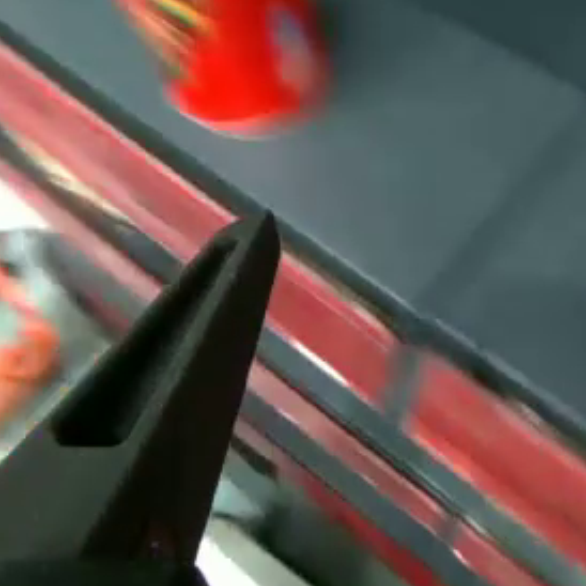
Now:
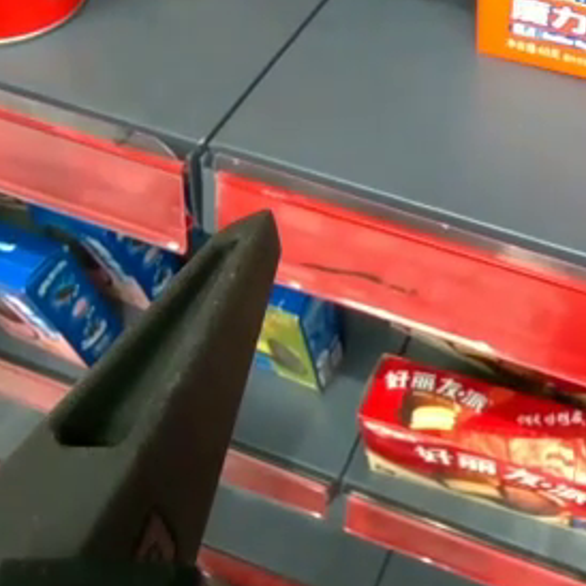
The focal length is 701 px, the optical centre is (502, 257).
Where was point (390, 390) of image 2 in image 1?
hidden
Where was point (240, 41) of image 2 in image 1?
[472, 172]
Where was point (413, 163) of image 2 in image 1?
out of view
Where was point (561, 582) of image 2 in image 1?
out of view
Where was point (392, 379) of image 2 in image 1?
hidden
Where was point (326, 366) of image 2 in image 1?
hidden
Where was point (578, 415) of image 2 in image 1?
out of view
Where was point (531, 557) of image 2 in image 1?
out of view
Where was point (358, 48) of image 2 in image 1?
out of view
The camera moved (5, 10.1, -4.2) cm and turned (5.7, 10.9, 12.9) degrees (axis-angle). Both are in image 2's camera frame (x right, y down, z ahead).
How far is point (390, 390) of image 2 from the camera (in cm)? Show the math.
In image 1: hidden, so can't triangulate
Estimated depth ≈ 54.9 cm
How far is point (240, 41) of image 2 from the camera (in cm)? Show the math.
In image 1: (472, 172)
Lens distortion: small
With the camera's turn undone = (472, 172) rotated by (-5.7, -10.9, -12.9) degrees = (326, 265)
Parallax in y = 265 − 41 = 224 px
Pixels from centre = 265 − 257 = 8 px
Depth = (focal length × move down − pixels from centre × move ahead) ÷ parallax = (701 × 10.1 − 8 × (-4.2)) ÷ 224 = (7080.1 − (-33.6)) ÷ 224 = 7113.7 ÷ 224 = 31.8 cm
